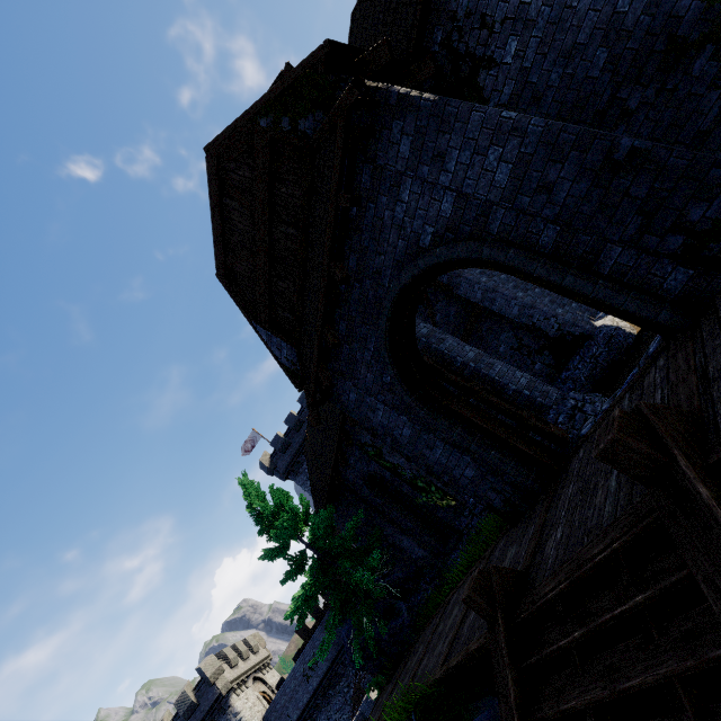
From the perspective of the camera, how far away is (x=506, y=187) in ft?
15.4

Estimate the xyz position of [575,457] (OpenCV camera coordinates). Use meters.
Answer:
(3.41, 1.55, 5.73)

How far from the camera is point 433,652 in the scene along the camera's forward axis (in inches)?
307

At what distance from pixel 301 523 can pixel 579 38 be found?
15901mm

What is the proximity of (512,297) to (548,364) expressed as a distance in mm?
3027

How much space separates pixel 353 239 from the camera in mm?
6527

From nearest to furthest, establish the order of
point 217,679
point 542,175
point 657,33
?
point 542,175
point 657,33
point 217,679

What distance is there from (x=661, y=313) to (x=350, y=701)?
132 feet

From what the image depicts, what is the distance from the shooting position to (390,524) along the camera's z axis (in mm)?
15000

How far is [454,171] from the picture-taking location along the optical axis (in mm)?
4980

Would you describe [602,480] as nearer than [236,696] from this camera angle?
Yes

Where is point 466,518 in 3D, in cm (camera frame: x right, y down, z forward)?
(355, 527, 1201)

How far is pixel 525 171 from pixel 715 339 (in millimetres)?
2741

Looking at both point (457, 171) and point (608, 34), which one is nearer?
point (457, 171)

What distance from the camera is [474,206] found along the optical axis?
507cm

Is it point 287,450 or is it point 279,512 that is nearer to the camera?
point 279,512

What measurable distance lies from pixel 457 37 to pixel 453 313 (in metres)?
9.83

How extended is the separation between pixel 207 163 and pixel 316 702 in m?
41.5

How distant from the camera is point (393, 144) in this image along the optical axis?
17.4 ft

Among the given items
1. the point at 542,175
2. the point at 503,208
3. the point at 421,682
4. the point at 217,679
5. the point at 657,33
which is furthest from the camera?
the point at 217,679

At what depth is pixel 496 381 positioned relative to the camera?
939 centimetres

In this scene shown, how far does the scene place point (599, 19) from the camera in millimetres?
5641

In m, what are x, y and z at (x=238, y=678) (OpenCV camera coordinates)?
(-11.38, 29.63, 33.56)
